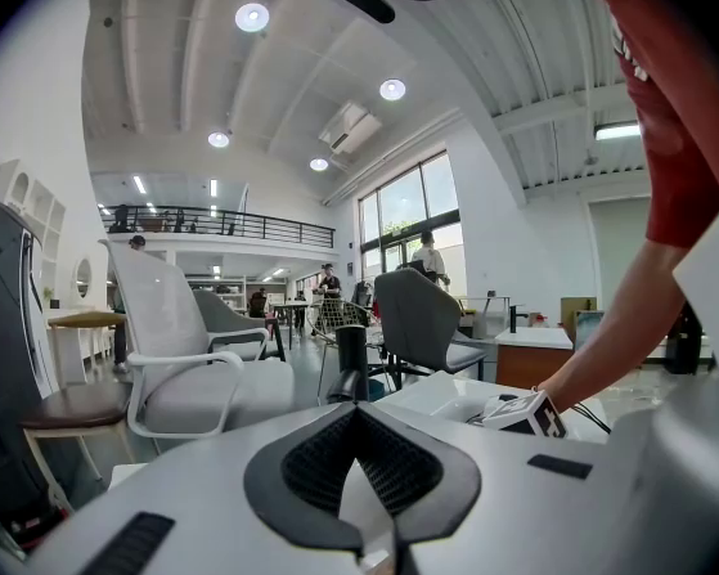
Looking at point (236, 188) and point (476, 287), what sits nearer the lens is point (476, 287).
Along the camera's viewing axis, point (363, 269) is 6.1 m out.
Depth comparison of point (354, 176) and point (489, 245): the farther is point (354, 176).
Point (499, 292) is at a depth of 3.1 m.
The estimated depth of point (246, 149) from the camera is 4.3 m.
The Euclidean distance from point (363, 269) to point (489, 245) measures 3.6 m.
